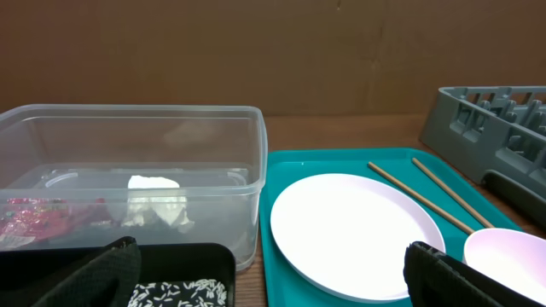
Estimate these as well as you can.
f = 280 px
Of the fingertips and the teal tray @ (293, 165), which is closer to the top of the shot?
the teal tray @ (293, 165)
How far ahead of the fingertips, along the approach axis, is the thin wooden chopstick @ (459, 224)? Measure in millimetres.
193
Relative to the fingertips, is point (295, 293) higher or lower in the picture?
lower
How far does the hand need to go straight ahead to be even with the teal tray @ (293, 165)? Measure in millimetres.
317
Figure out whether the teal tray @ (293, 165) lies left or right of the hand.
right
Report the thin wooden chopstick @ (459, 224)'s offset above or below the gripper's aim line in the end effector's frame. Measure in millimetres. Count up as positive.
-152
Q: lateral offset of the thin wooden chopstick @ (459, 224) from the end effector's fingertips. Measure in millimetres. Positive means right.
+227
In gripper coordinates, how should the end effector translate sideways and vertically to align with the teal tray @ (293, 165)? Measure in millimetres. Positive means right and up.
[+30, -138]
